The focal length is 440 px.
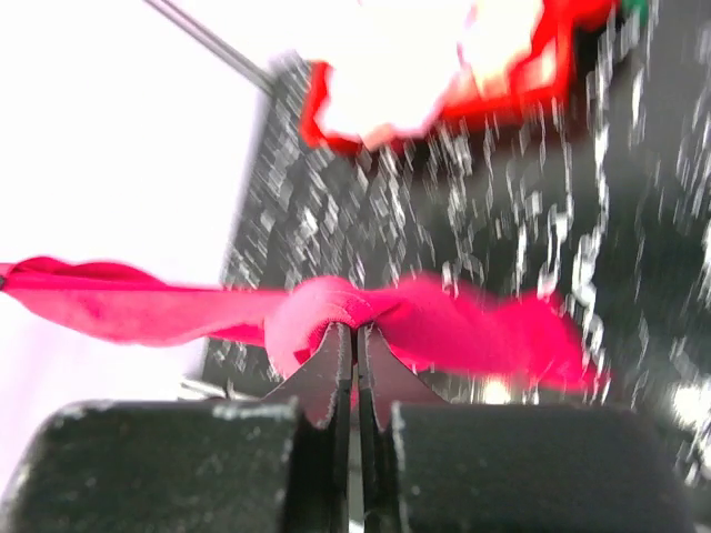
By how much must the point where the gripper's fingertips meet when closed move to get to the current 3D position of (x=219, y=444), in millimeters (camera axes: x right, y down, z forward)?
(-9, -6, -117)

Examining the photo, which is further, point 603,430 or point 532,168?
point 532,168

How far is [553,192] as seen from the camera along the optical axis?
55.2 cm

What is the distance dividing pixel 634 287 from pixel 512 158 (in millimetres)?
234

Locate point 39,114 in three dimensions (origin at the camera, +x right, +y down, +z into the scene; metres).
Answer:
(-0.535, -0.261, 0.717)

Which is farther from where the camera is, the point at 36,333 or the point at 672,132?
the point at 36,333

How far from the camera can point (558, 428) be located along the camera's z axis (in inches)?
1.31

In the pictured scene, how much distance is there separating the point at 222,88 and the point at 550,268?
0.823m

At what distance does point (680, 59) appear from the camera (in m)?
0.502

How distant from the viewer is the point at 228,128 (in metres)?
1.000

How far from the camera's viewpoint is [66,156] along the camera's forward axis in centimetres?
74.9

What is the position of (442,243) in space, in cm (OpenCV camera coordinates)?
(12.0, -4.0, 63.1)

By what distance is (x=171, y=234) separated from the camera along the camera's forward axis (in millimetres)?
899

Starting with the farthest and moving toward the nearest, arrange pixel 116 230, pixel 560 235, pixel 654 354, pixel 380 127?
pixel 116 230 → pixel 380 127 → pixel 560 235 → pixel 654 354

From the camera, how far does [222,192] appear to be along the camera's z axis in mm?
991

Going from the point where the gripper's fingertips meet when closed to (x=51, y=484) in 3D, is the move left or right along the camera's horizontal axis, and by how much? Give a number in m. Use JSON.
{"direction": "left", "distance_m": 0.020}

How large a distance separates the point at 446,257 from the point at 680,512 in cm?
60.1

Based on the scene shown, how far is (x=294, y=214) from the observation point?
0.847 metres

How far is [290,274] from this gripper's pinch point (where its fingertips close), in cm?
67.3

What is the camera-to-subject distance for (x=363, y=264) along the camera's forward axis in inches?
27.95

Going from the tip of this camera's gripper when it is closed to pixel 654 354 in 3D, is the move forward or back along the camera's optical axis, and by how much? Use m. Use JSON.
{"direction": "forward", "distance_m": 0.293}

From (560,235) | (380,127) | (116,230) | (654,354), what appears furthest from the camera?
(116,230)

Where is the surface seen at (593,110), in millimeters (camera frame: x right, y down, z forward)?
(298, -205, 549)

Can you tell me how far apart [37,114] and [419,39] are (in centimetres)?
63.3

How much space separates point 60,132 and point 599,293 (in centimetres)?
86.7

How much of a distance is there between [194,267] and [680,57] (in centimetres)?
88.5
